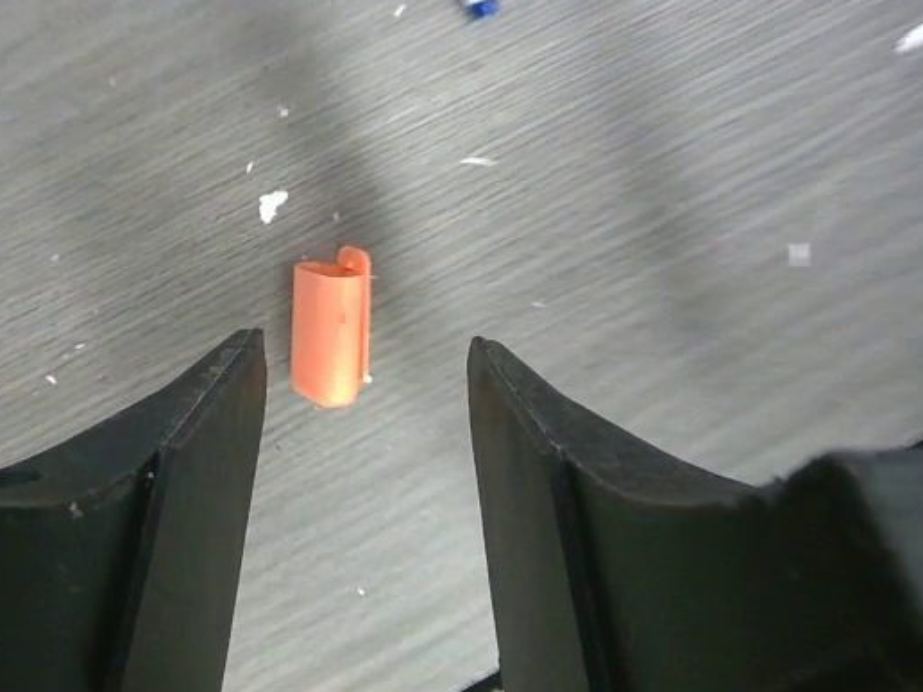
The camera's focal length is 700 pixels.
In the picture, would the orange cap at (331,292) be moved right or left to get to the small blue pen cap at (483,8)?
Answer:
right
For moving the orange cap at (331,292) to the small blue pen cap at (483,8), state the direction in the image: up or down.
Answer:
up
If the gripper fingers can only open to 1 cm, is the orange cap at (331,292) narrow enough to fit between them? Return a boolean.
Answer:
false
